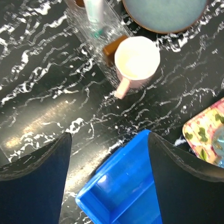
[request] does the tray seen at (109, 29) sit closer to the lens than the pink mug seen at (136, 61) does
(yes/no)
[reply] no
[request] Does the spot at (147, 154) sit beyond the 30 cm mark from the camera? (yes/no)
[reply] yes
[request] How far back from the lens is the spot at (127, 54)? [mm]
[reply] ~340 mm
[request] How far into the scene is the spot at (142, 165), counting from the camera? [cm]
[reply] ~42.7 cm
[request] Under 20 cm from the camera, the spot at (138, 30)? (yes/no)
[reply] no
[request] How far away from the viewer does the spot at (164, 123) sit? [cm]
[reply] ~44.2 cm
